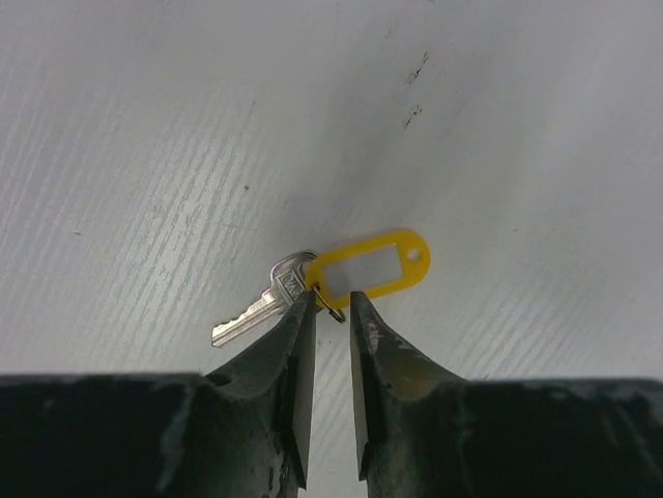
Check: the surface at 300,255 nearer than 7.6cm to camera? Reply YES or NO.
NO.
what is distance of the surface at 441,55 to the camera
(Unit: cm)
14.0cm.
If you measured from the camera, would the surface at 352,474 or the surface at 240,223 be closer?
The surface at 240,223.
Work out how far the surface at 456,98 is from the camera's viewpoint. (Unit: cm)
14.4cm.
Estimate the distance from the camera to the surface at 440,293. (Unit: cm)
16.0cm.
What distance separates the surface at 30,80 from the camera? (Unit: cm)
13.0cm.
